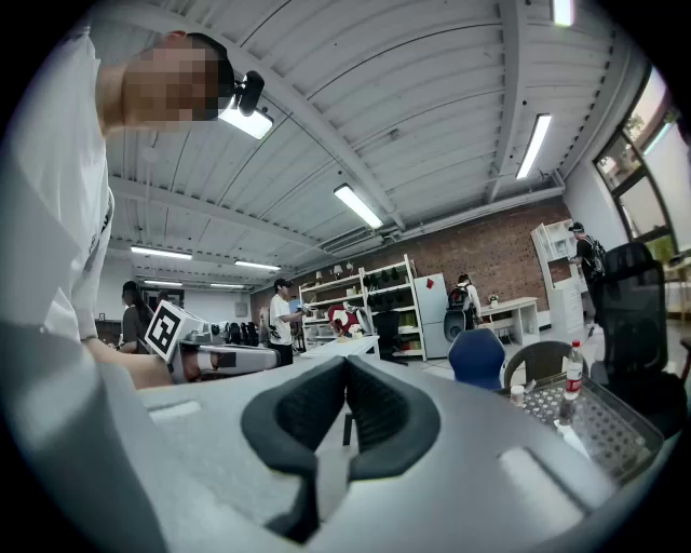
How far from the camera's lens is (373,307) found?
10.616ft

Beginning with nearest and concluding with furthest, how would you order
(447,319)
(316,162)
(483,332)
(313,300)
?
1. (483,332)
2. (316,162)
3. (447,319)
4. (313,300)

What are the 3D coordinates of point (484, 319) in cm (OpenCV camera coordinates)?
(234.7, 77.5, 225.9)

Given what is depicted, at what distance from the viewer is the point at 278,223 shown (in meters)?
2.842

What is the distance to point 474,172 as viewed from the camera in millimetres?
2033

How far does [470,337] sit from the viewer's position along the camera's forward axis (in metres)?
1.110

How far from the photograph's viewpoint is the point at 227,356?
160 millimetres

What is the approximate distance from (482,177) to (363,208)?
2295mm

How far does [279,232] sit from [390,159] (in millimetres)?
2286

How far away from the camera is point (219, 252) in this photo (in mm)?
3360

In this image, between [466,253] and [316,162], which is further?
[466,253]

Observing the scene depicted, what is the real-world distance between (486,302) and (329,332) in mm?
3448

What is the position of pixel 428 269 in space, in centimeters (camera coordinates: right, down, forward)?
(177.4, -10.2, 336.9)

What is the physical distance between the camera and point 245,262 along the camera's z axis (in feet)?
11.099

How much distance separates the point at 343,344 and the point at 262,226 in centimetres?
236.4

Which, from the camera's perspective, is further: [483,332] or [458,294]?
[458,294]

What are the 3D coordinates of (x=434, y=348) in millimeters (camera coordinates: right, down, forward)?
(1580, 1349, 2602)

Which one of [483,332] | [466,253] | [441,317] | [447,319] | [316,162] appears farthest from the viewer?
[466,253]

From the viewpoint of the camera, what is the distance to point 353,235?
3358 mm

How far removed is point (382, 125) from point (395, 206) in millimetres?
1724

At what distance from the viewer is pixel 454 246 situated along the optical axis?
3101mm

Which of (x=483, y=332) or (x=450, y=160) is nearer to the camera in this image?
(x=483, y=332)

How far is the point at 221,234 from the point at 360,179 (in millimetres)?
2818
